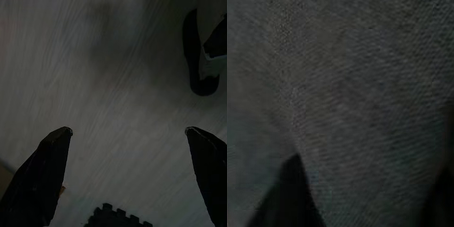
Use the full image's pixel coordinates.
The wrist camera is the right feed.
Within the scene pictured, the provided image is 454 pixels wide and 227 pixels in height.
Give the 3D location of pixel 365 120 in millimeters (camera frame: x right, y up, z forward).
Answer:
(5, -2, 74)

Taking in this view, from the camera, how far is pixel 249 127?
124 millimetres

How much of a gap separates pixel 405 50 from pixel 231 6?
0.259 feet

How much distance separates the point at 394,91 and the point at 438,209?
27mm

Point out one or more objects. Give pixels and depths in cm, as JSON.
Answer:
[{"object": "grey fabric", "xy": [372, 104], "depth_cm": 7.3}]

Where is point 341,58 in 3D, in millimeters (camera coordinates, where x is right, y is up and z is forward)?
(0, 13, 79)

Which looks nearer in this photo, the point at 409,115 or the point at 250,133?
the point at 409,115

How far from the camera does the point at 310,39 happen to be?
0.087m

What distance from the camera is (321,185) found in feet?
0.260

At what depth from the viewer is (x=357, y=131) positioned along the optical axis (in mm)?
74

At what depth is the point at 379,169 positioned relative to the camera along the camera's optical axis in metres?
0.071

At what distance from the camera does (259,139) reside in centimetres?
11.8

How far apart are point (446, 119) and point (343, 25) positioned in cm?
3.3

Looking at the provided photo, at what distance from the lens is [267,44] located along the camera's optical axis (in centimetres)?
10.1

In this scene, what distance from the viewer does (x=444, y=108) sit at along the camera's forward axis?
0.236 feet

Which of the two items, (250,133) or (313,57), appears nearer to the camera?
(313,57)

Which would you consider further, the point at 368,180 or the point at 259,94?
the point at 259,94
